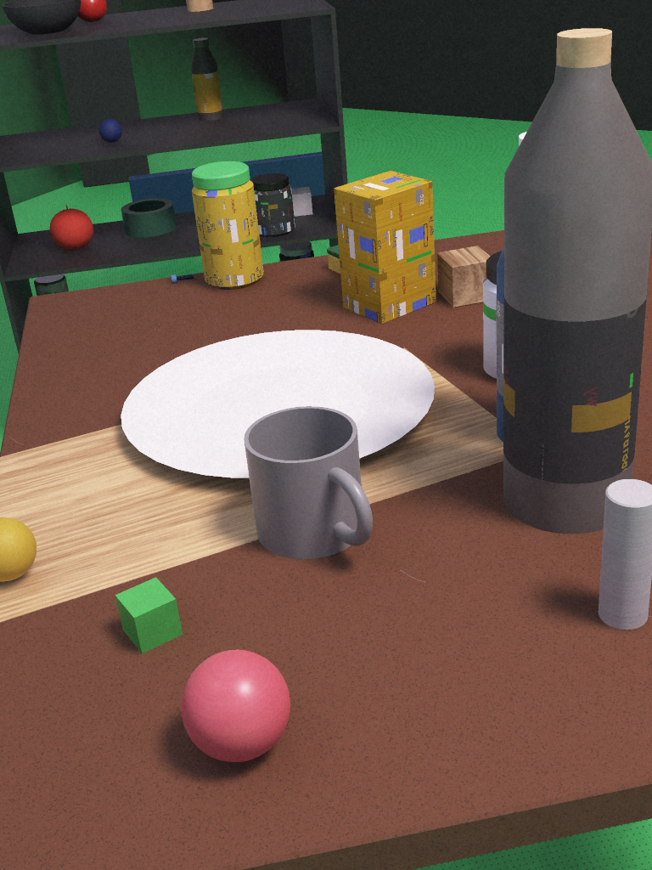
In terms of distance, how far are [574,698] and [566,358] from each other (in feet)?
0.66

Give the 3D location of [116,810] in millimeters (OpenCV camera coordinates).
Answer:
(-106, 190, 523)

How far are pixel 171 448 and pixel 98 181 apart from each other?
11.268ft

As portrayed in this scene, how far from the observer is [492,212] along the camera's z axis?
3.35 meters

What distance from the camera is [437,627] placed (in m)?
0.62

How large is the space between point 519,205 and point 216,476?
0.30m

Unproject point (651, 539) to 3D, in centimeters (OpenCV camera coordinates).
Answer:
(18.2, 5.9, 58.0)

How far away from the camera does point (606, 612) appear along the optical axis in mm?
610

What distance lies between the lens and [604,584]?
23.75 inches

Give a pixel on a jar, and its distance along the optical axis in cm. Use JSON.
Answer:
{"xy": [227, 225], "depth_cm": 109.5}

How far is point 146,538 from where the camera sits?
732 millimetres

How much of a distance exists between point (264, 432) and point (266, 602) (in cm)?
12.2

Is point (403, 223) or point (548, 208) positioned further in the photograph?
point (403, 223)

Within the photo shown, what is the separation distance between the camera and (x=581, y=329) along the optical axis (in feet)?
2.04

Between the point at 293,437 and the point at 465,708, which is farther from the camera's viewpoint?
the point at 293,437

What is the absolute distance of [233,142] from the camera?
1.90m

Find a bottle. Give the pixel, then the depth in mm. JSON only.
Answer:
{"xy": [574, 294], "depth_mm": 611}

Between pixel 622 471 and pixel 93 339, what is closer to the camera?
pixel 622 471

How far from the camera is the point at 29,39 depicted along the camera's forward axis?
1796mm
